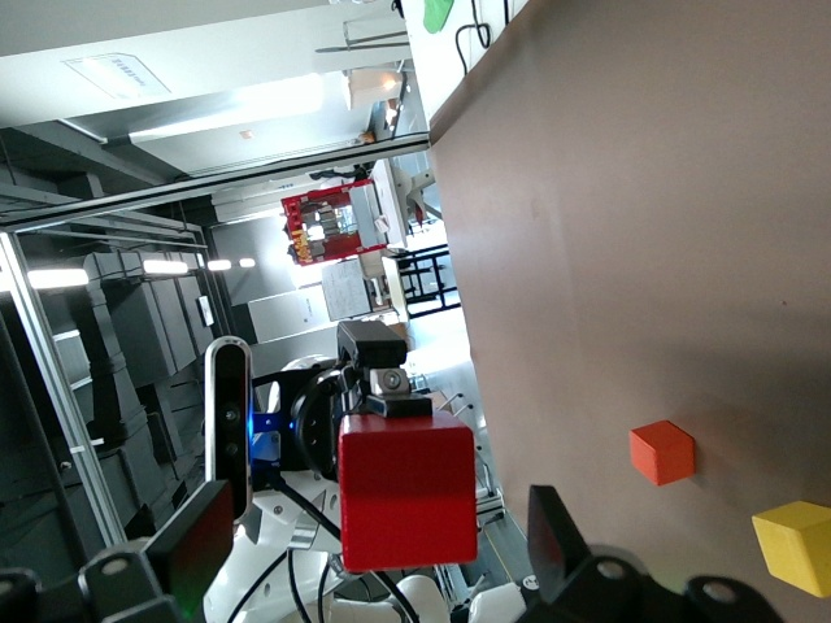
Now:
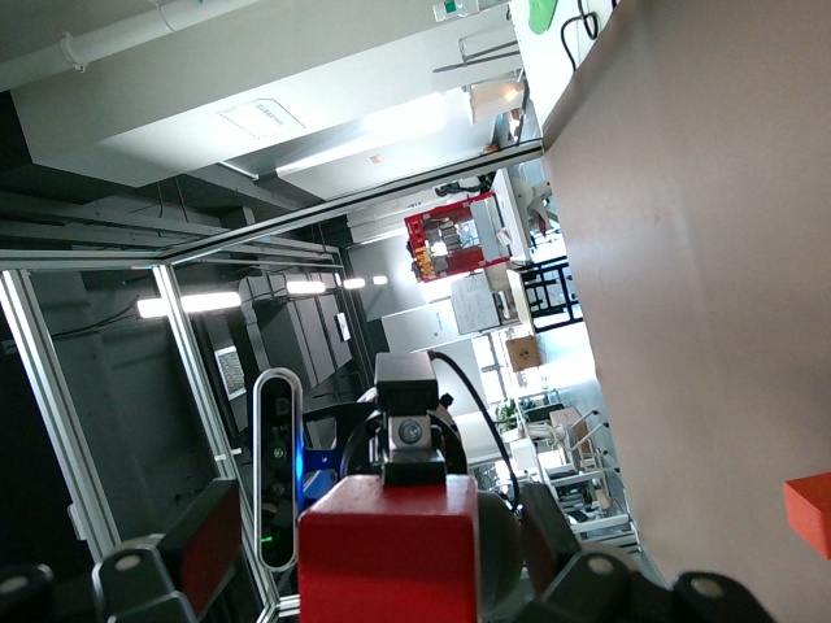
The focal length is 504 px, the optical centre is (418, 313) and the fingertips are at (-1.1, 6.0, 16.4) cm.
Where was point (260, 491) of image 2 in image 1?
[214, 451]
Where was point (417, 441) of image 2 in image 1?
[398, 387]
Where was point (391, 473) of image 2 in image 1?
[391, 407]
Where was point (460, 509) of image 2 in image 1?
[456, 425]
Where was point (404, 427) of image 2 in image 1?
[387, 376]
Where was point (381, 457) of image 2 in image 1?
[363, 403]
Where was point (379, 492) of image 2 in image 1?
[384, 422]
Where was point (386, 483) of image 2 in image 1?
[388, 415]
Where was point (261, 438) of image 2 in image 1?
[215, 401]
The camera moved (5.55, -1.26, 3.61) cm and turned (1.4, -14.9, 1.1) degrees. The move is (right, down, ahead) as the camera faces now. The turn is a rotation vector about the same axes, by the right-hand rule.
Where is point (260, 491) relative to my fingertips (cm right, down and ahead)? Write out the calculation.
Match in image 1: (214, 451)
Lens distortion: small
With the camera's turn undone = (214, 451) rotated by (-1.4, 14.9, -1.1) degrees = (357, 457)
Shift in x = 357 - 260 = 97 px
Pixels from centre = 357 - 418 = -61 px
Depth = (focal length * move right - pixels from centre * move ahead) / shift = (504 * 5.55 - (-61) * 3.61) / 97 = (2797.2 - (-220.21)) / 97 = 3017.41 / 97 = 31.1 cm
Right of the camera ≈ -9.9 cm
Down from the camera ≈ 11.0 cm
Offset = (right, down, depth) - fingertips = (-9.9, 11.0, 31.1) - (-1.1, 6.0, 16.4) = (-8.8, 5.0, 14.7) cm
Between the fingers? no
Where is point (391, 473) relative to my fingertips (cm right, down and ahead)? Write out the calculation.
Match in image 1: (391, 407)
Lens distortion: small
With the camera's turn undone = (391, 407) rotated by (-1.4, 14.9, -1.1) degrees = (526, 421)
Shift in x = 526 - 391 = 135 px
Pixels from centre = 526 - 418 = 108 px
Depth = (focal length * move right - pixels from centre * move ahead) / shift = (504 * 5.55 - 108 * 3.61) / 135 = (2797.2 - 389.88) / 135 = 2407.32 / 135 = 17.8 cm
Right of the camera = (x - centre x) * depth / focal length = (391 - 418) * 17.8 / 504 = -1.0 cm
Down from the camera = (y - centre y) * depth / focal length = (473 - 313) * 17.8 / 504 = 5.7 cm
Offset = (right, down, depth) - fingertips = (-1.0, 5.7, 17.8) - (-1.1, 6.0, 16.4) = (0.1, -0.3, 1.4) cm
Between the fingers? no
